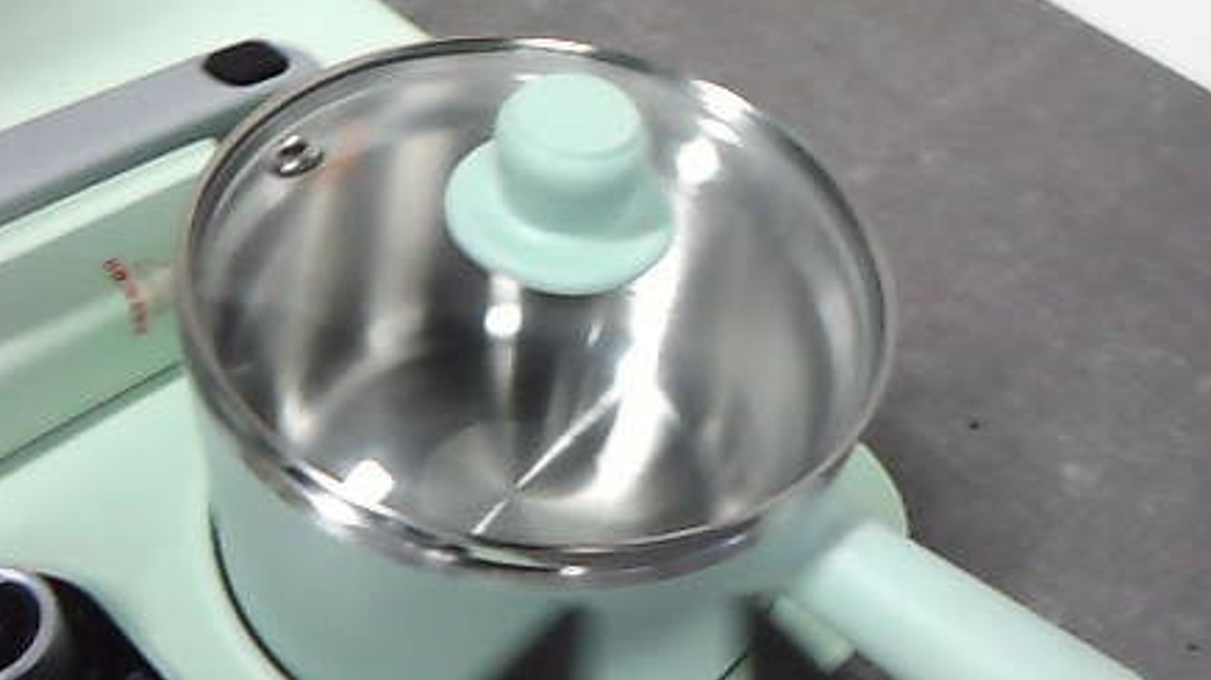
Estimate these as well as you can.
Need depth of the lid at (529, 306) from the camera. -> 259 millimeters.
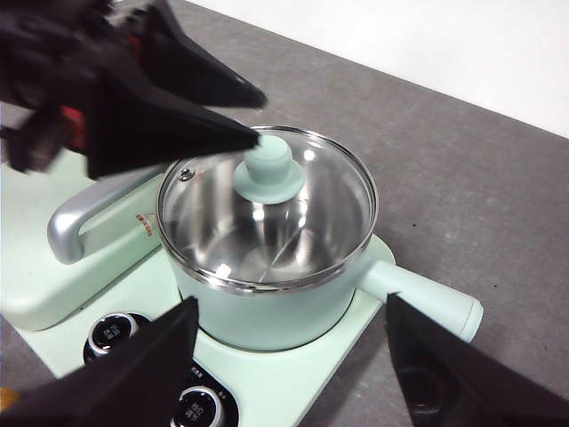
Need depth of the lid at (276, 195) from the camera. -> 261 millimeters.
